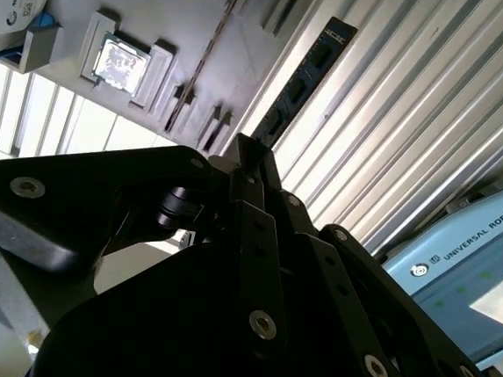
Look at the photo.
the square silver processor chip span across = 3.6 cm
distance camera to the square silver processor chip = 26.7 cm
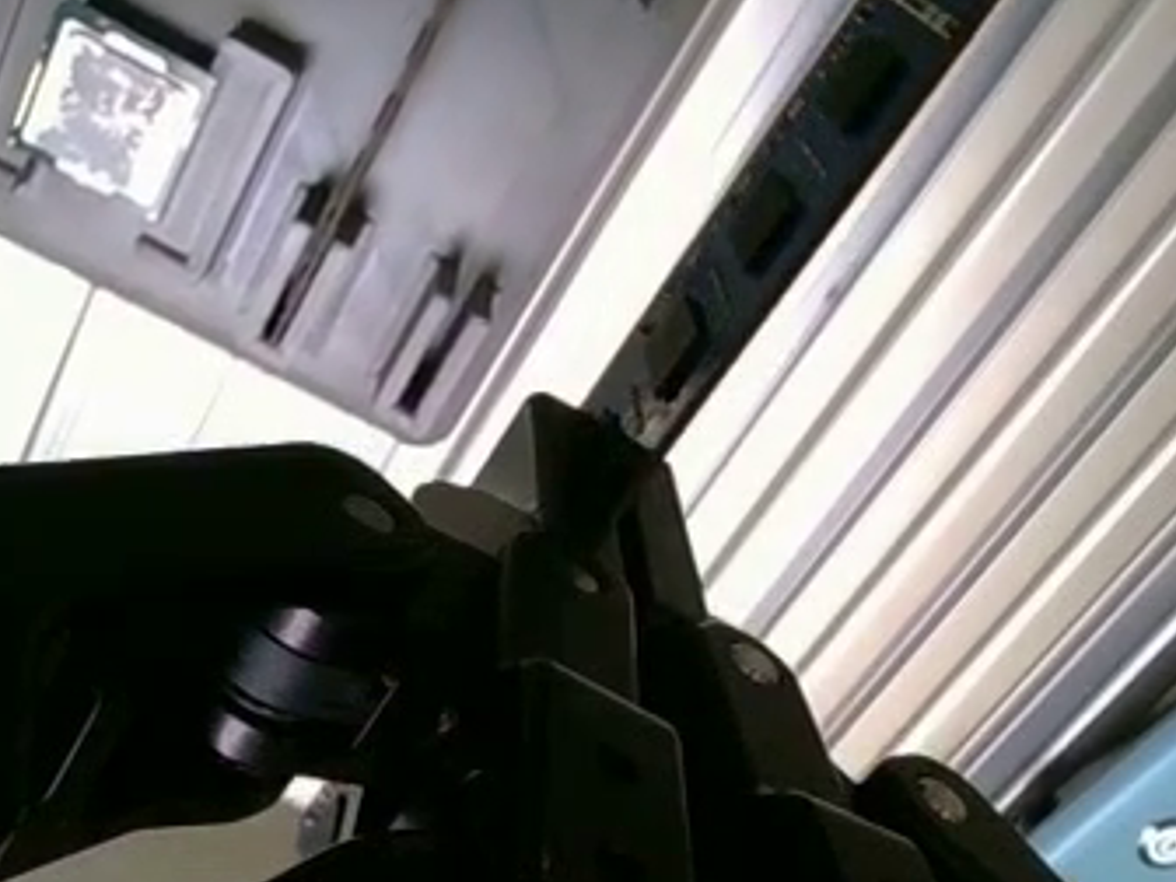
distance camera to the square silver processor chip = 30.6 cm
